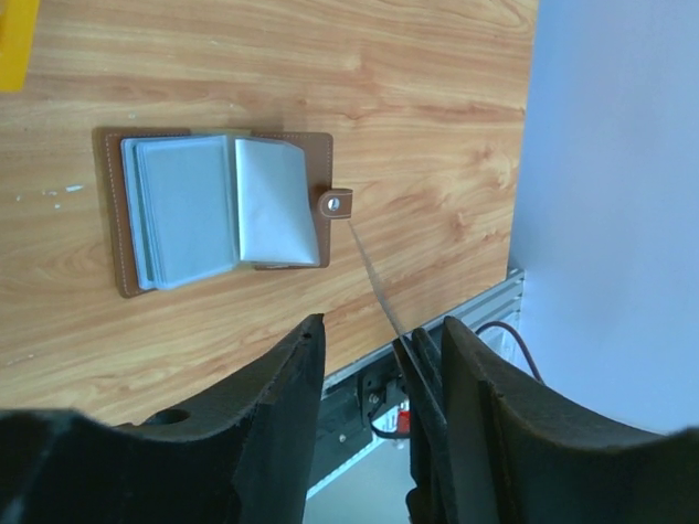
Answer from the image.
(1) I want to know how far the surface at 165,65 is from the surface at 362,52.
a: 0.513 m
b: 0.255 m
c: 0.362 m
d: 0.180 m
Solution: d
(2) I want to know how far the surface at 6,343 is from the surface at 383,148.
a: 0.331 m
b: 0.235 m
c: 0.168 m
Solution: a
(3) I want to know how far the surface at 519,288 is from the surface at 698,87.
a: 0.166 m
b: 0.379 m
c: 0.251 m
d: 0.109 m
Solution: b
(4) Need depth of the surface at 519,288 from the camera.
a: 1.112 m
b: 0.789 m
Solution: b
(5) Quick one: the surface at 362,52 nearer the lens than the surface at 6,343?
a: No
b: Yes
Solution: a
